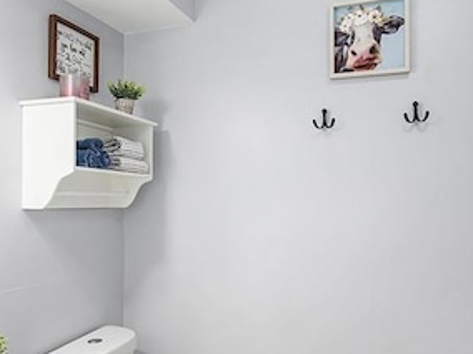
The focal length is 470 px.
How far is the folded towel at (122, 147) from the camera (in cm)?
180.3
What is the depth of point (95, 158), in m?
1.674
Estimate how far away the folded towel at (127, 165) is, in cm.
181.2
